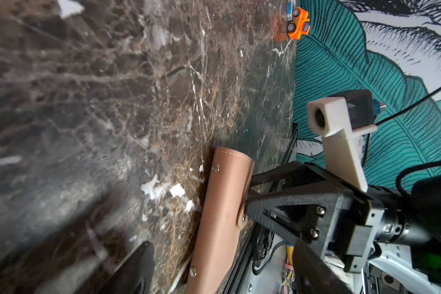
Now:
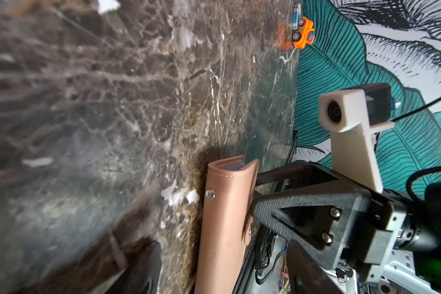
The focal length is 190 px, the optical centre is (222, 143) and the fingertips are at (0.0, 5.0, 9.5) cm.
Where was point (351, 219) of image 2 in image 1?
[335, 216]
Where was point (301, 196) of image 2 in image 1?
[289, 196]
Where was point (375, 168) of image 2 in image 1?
[359, 169]
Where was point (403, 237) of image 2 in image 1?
[391, 231]
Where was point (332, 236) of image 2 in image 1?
[318, 231]
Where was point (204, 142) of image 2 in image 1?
[187, 138]
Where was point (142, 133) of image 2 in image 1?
[116, 131]
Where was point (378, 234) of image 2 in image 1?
[358, 229]
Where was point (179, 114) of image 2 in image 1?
[157, 111]
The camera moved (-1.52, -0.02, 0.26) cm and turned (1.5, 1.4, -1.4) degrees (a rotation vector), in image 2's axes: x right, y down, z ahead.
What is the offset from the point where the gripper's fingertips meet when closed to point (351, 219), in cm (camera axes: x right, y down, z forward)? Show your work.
Match in image 1: (335, 216)
Lens distortion: small
Corrected for the turn = (335, 216) rotated by (-1.5, -1.4, 1.4) degrees = (328, 223)
Parallax in x = 328 - 351 = -23 px
Pixels from centre = 328 - 222 = 106 px
Depth = (focal length × move right - pixels from centre × move ahead) / parallax = (190 × (-1.52) - 106 × 0.26) / (-23) = (-288.8 - 27.56) / (-23) = -316.36 / (-23) = 13.8 cm
Right of the camera ≈ 9.4 cm
Down from the camera ≈ 5.2 cm
Offset = (right, down, depth) - fingertips = (9.4, 5.2, 13.8) - (0.0, 5.0, 9.5) = (9.4, 0.2, 4.3) cm
Between the fingers? no
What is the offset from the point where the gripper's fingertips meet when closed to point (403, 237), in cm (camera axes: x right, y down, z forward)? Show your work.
Match in image 1: (391, 231)
Lens distortion: small
Corrected for the turn = (391, 231) rotated by (-1.5, -1.4, 1.4) degrees = (383, 239)
Parallax in x = 383 - 403 = -20 px
Pixels from centre = 383 - 222 = 161 px
Depth = (focal length × move right - pixels from centre × move ahead) / parallax = (190 × (-1.52) - 161 × 0.26) / (-20) = (-288.8 - 41.86) / (-20) = -330.66 / (-20) = 16.5 cm
Right of the camera ≈ 15.8 cm
Down from the camera ≈ 7.7 cm
Offset = (right, down, depth) - fingertips = (15.8, 7.7, 16.5) - (0.0, 5.0, 9.5) = (15.8, 2.7, 7.0) cm
Between the fingers? no
